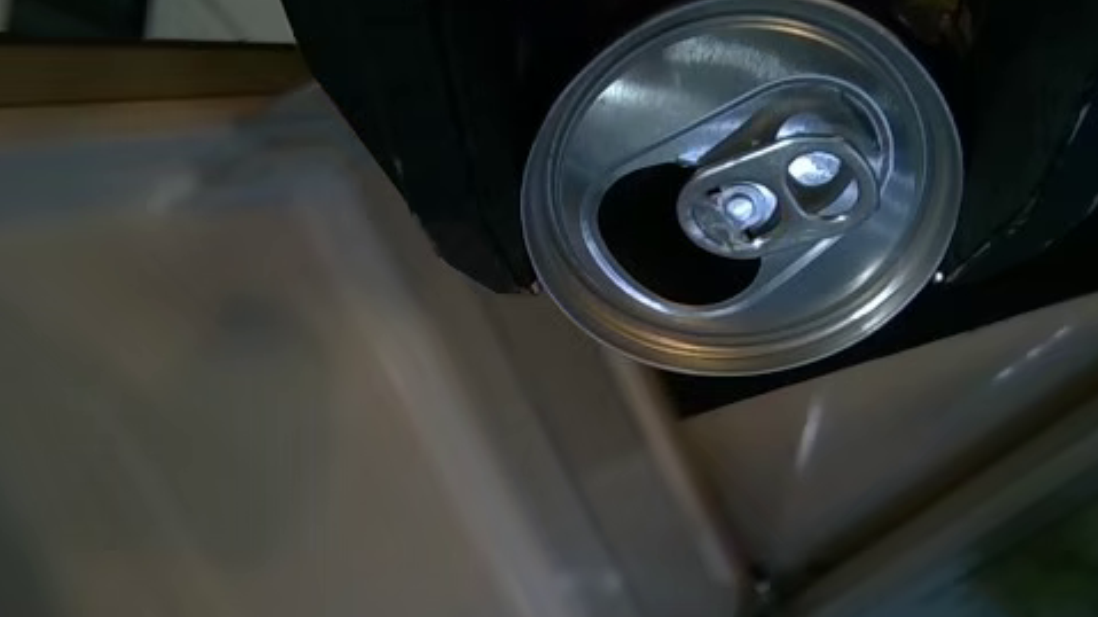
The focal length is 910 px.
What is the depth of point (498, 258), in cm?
8.5
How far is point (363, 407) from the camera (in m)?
0.428
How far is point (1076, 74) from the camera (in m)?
0.067
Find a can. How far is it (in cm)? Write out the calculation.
Pixel: (743, 24)
Opposite edges: (526, 95), (945, 95)
Apparent size = 945 - 526 = 419 px
Actual size ~ 3.5 cm
Distance from the camera = focal length * actual size / apparent size = 910 * 3.5 / 419 = 7.6 cm
